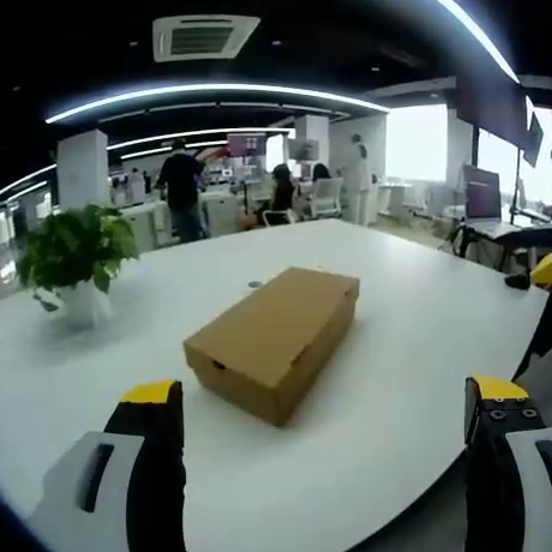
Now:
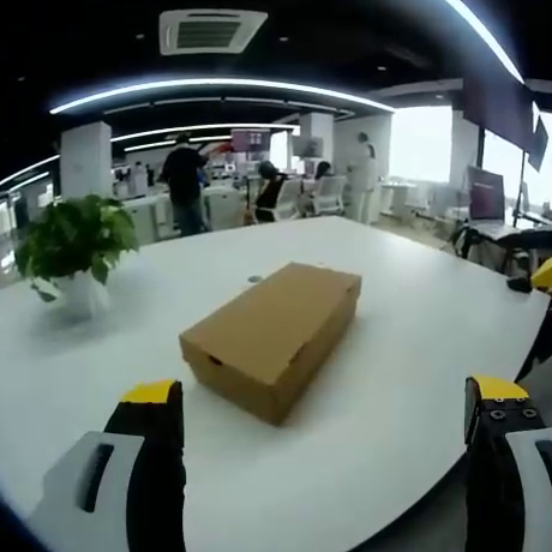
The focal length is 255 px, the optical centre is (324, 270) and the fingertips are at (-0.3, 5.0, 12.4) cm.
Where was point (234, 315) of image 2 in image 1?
[236, 320]
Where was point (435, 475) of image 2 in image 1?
[433, 476]
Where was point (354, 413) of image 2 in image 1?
[354, 414]
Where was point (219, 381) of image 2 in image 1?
[222, 384]
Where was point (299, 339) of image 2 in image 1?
[300, 341]
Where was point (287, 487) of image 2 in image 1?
[290, 487]
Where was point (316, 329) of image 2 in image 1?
[316, 332]
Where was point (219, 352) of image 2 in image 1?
[222, 356]
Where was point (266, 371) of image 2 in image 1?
[268, 374]
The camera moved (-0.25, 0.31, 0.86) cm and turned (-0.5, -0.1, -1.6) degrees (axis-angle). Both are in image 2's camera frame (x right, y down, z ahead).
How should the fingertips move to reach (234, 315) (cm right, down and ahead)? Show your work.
Match in image 1: (236, 320)
Lens distortion: small
With the camera's turn undone = (236, 320) rotated by (0.5, 0.1, 1.6) degrees = (235, 315)
Disparity in x = 235 − 234 = 1 px, too small to triangulate
Depth by eye ≈ 34.4 cm
Right of the camera ≈ -12.9 cm
Down from the camera ≈ 6.3 cm
From the fingertips = (right, down, depth) − fingertips = (-12.9, 6.3, 34.4) − (-0.3, 5.0, 12.4) = (-12.6, 1.3, 22.0) cm
Would the fingertips close on that exact spot? no
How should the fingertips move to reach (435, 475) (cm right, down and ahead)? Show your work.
Match in image 1: (433, 476)
Lens distortion: too large to triangulate
Depth by eye ≈ 19.7 cm
Right of the camera ≈ 12.5 cm
Down from the camera ≈ 23.3 cm
From the fingertips = (right, down, depth) − fingertips = (12.5, 23.3, 19.7) − (-0.3, 5.0, 12.4) = (12.8, 18.3, 7.3) cm
Would the fingertips close on that exact spot? no
